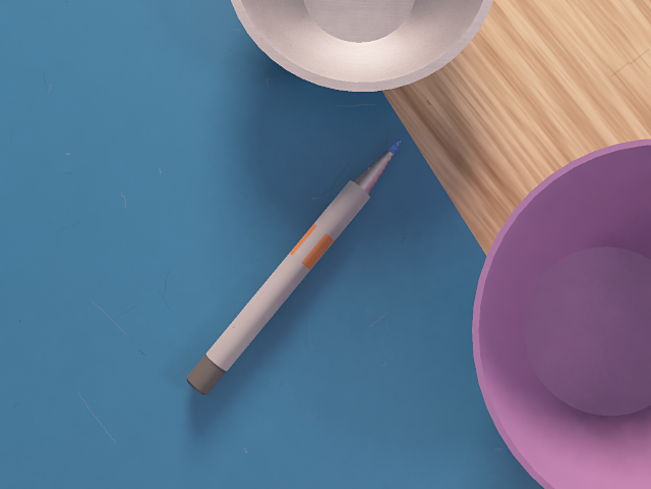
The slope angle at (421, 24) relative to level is 39 deg.
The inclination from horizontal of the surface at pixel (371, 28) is 0 deg.
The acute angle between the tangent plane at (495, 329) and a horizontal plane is 62 deg.
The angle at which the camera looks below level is 85 deg.
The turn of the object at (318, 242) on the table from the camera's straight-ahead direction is 43 deg.
